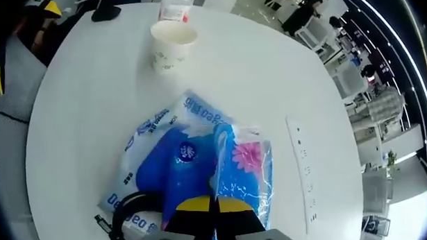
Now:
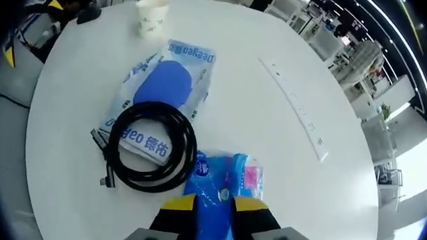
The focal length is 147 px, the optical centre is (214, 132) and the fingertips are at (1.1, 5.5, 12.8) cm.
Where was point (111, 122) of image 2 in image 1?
[113, 199]
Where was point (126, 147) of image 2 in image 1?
[129, 228]
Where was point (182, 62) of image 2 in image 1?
[197, 129]
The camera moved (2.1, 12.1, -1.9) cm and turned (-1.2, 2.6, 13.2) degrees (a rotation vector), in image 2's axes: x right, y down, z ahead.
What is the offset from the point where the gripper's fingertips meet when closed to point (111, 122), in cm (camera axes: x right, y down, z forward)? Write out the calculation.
In image 1: (113, 199)
Lens distortion: too large to triangulate
Depth ≈ 15.3 cm
Right of the camera ≈ -13.1 cm
Down from the camera ≈ -1.3 cm
From the fingertips = (right, down, depth) − fingertips = (-13.1, -1.3, 15.3) − (1.1, 5.5, 12.8) = (-14.2, -6.8, 2.5) cm
Is that point where the fingertips would close? no
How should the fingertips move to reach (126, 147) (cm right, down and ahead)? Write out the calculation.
In image 1: (129, 228)
Lens distortion: too large to triangulate
Depth ≈ 14.9 cm
Right of the camera ≈ -10.3 cm
Down from the camera ≈ 1.8 cm
From the fingertips = (right, down, depth) − fingertips = (-10.3, 1.8, 14.9) − (1.1, 5.5, 12.8) = (-11.4, -3.7, 2.1) cm
Is that point where the fingertips would close? no
